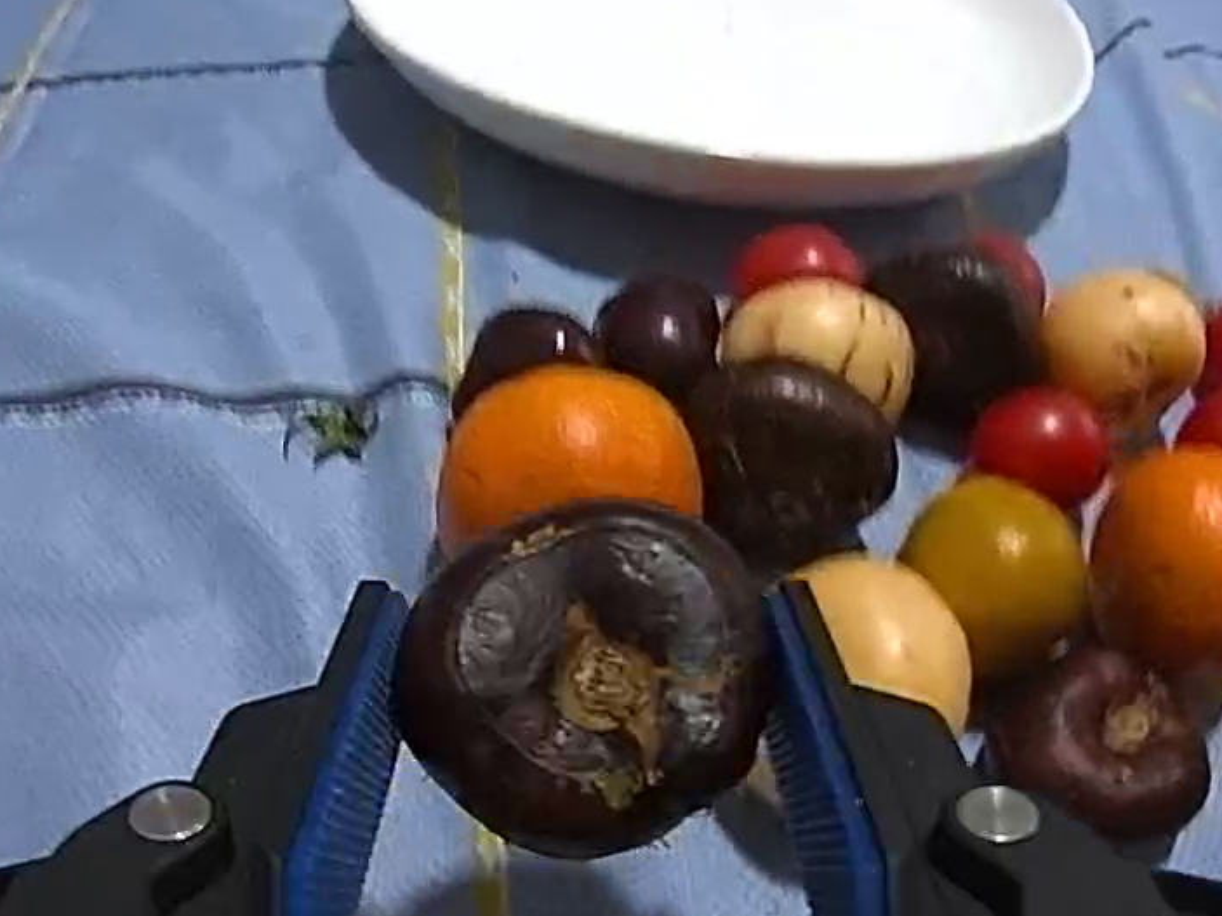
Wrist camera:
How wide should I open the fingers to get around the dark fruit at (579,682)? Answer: 39 millimeters
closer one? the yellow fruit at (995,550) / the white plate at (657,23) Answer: The yellow fruit
